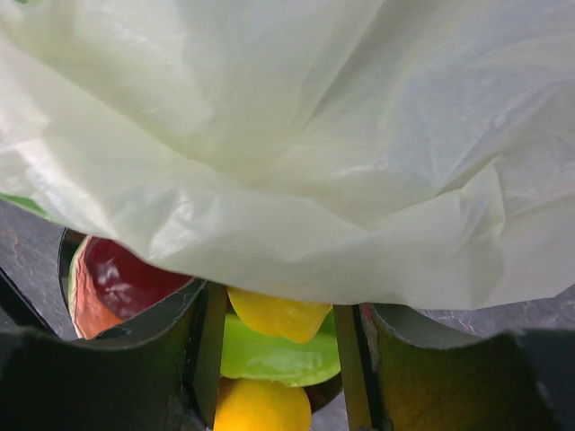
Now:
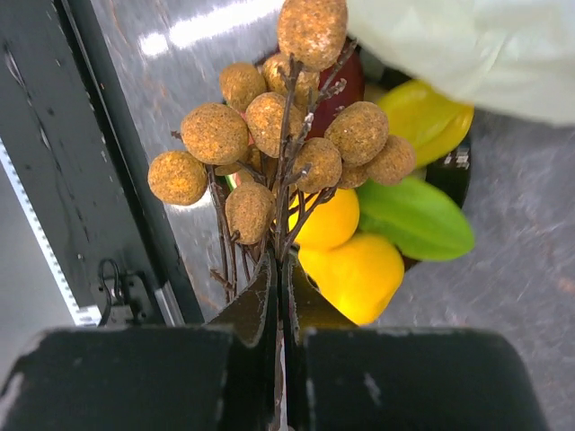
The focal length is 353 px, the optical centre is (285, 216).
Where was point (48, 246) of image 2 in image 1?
out of view
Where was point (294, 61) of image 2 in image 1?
moved
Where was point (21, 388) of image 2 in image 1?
on the gripper
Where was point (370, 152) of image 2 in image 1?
out of view
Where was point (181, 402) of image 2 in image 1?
on the gripper
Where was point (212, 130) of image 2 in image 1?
out of view
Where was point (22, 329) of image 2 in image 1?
out of view
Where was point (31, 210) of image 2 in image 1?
out of view
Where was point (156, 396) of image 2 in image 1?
on the gripper
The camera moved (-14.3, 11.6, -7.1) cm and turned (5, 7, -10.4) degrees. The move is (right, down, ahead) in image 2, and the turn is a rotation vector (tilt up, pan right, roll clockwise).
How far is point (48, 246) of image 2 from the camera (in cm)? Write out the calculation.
Same point in image 1: out of view, so can't triangulate
Estimated depth ≈ 39.9 cm
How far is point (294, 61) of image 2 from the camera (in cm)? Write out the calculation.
Same point in image 1: it moved, so can't triangulate
Estimated depth ≈ 10.7 cm
